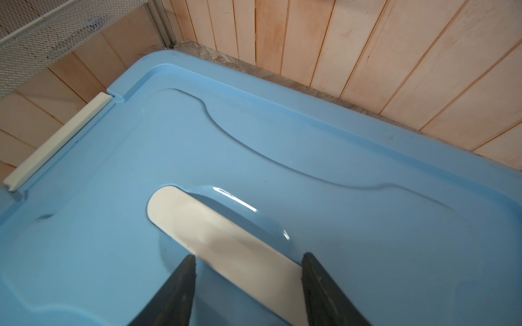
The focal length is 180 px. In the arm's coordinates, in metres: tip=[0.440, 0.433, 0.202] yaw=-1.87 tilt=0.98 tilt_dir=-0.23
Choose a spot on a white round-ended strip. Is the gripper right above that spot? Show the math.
White round-ended strip: at (260, 270)
Where the gripper would land: (246, 263)
Error right in the picture ~ 0.007 m
Error up in the picture ~ -0.003 m
Picture right, in the arm's axes = (cos(yaw), sin(yaw)) = (cos(-1.87), sin(-1.87)) = (-0.295, -0.956)
Picture up, in the arm's axes = (-sin(yaw), cos(yaw)) = (0.956, -0.295)
Move = error right * picture right + error up * picture up = 0.007 * (-0.295, -0.956) + (-0.003) * (0.956, -0.295) = (-0.005, -0.006) m
New position = tip + move = (0.440, 0.433) + (-0.005, -0.006) = (0.435, 0.427) m
Length of the move = sqrt((-0.005)**2 + (-0.006)**2) = 0.008 m
Lined up (within 0.02 m)? 0.008 < 0.02, so yes
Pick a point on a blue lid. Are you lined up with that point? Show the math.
Blue lid: at (403, 211)
Where the gripper would land: (246, 263)
Error right in the picture ~ 0.090 m
Error up in the picture ~ 0.024 m
Picture right, in the arm's axes = (cos(yaw), sin(yaw)) = (cos(-1.87), sin(-1.87)) = (-0.295, -0.956)
Picture up, in the arm's axes = (-sin(yaw), cos(yaw)) = (0.956, -0.295)
Move = error right * picture right + error up * picture up = 0.090 * (-0.295, -0.956) + 0.024 * (0.956, -0.295) = (-0.004, -0.093) m
New position = tip + move = (0.440, 0.433) + (-0.004, -0.093) = (0.436, 0.340) m
Length of the move = sqrt((-0.004)**2 + (-0.093)**2) = 0.093 m
Lined up (within 0.02 m)? 0.093 >= 0.02, so no
